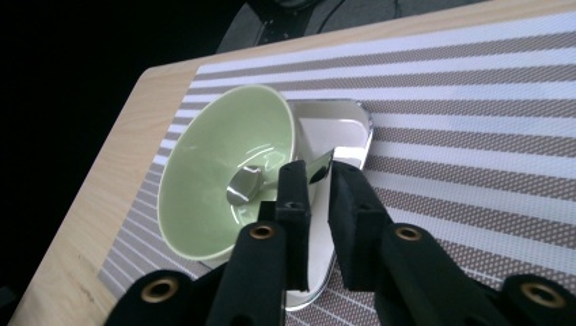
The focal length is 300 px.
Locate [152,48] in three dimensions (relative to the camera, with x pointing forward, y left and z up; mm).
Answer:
(1147, 526, 448)

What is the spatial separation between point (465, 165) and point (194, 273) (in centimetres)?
23.1

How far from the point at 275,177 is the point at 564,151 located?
0.581 ft

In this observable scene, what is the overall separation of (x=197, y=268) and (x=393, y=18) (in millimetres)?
1284

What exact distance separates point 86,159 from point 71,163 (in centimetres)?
4.5

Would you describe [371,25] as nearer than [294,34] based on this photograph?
Yes

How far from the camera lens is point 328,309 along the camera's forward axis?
0.610 ft

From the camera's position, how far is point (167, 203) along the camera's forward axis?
8.57 inches

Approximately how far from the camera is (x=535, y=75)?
17.2 centimetres

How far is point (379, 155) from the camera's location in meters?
0.209

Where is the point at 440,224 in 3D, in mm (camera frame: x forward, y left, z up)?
(169, -88, -36)

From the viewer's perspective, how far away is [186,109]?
1.293ft

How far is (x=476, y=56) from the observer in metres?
0.197

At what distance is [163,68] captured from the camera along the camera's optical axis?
0.499 metres

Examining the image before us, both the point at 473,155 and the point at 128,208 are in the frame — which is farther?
the point at 128,208

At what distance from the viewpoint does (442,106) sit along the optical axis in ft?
0.646

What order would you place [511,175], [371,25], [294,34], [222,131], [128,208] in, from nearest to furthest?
[511,175], [222,131], [371,25], [128,208], [294,34]
